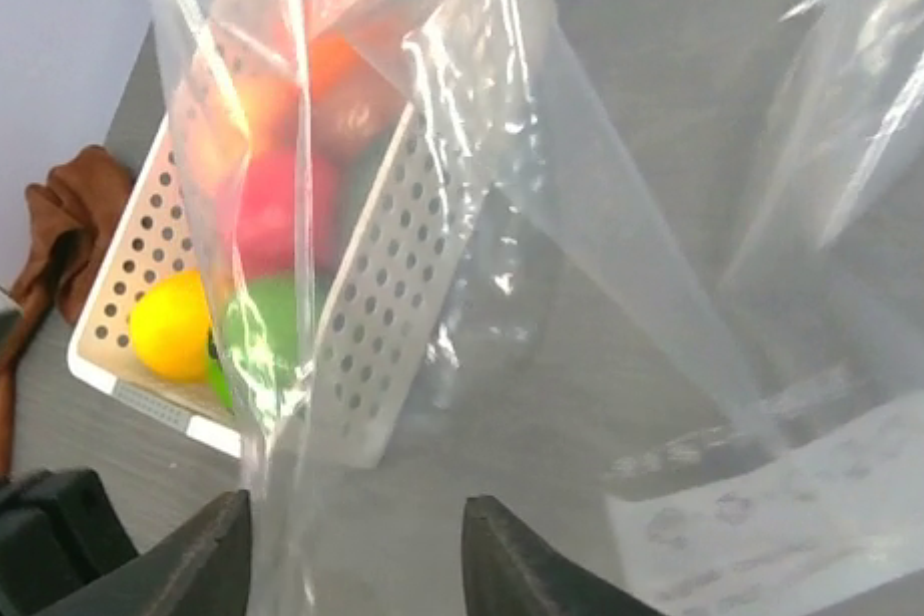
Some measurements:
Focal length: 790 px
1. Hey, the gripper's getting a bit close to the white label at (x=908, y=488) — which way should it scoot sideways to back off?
Left
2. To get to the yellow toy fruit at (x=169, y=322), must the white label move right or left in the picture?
Left
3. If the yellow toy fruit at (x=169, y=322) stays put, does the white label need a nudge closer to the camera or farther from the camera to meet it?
Farther
